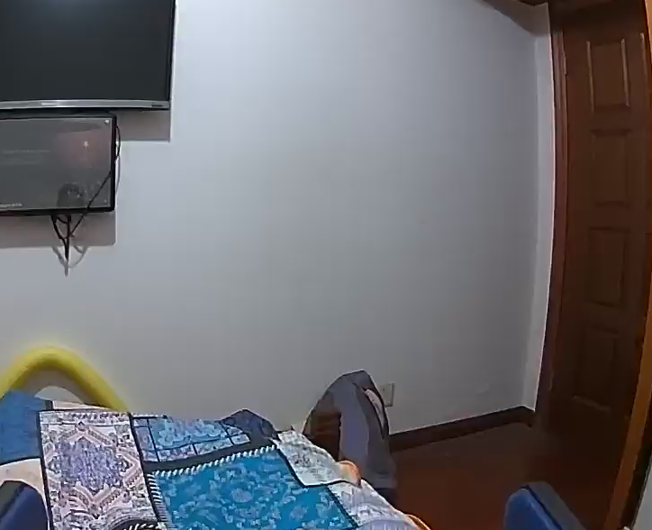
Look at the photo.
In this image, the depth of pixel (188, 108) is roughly 1.7 meters.
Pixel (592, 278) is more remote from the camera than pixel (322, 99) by 0.3 meters.
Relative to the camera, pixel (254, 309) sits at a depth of 1.9 meters.
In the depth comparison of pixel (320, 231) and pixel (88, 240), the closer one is pixel (88, 240).
